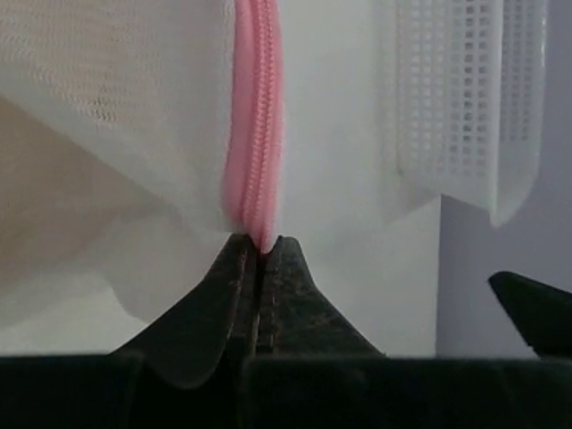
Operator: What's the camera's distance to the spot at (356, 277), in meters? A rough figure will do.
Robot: 0.54
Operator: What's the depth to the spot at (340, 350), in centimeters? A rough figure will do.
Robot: 8
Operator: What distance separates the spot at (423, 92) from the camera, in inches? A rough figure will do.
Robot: 22
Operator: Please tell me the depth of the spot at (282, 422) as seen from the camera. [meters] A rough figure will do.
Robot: 0.03
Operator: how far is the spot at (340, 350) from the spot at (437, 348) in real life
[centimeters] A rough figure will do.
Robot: 78
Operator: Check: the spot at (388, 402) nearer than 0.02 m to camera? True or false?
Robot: false
